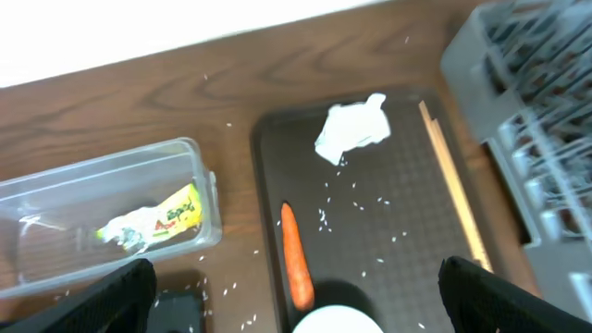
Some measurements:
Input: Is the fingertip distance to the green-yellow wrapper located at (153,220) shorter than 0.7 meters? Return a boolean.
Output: True
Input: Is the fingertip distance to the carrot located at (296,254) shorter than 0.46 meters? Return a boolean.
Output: True
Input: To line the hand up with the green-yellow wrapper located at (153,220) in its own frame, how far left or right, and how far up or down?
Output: 0.199 meters to the left and 0.174 meters down
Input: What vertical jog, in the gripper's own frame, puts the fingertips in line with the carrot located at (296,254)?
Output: 0.200 meters down
